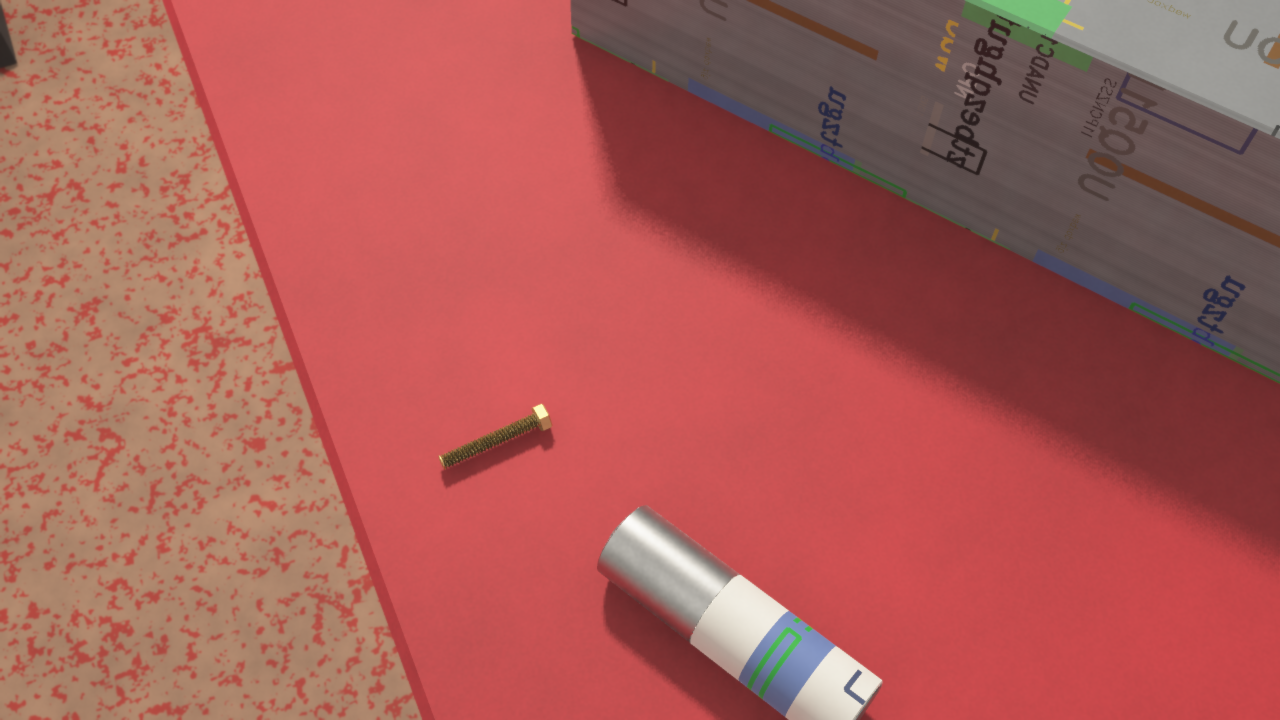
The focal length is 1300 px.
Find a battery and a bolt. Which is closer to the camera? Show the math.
Battery: at (734, 622), depth: about 21.3 cm
Bolt: at (498, 436), depth: about 24.2 cm
Compare the depths: 21.3 < 24.2
Closer: battery
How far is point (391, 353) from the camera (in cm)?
25.5
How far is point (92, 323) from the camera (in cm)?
135.7
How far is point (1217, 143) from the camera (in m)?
0.221
